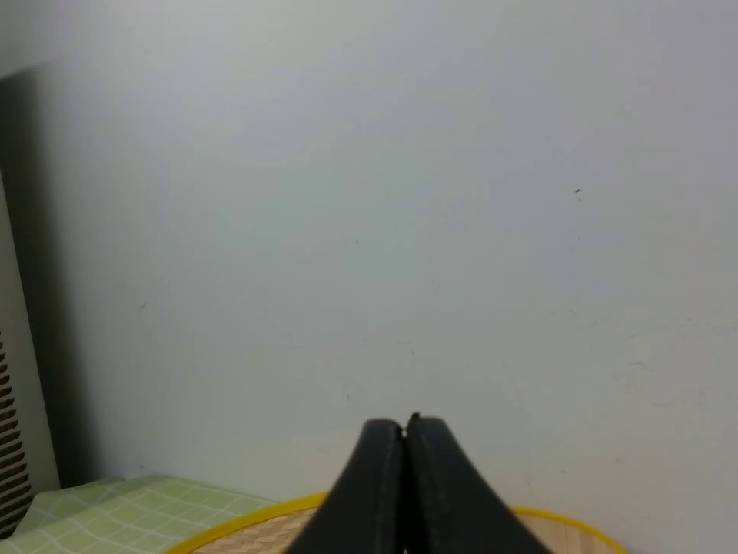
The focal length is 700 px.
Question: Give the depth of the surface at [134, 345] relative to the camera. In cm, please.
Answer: About 112.8 centimetres.

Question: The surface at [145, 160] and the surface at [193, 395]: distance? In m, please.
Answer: About 0.357 metres, straight-line.

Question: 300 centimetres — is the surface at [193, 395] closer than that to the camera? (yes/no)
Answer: yes

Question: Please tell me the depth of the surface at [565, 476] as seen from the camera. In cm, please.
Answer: The surface at [565, 476] sits about 71.3 centimetres away.

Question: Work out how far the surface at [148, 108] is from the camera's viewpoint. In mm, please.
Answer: 998 millimetres from the camera.

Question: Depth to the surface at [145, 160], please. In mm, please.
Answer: The depth is 1024 millimetres.

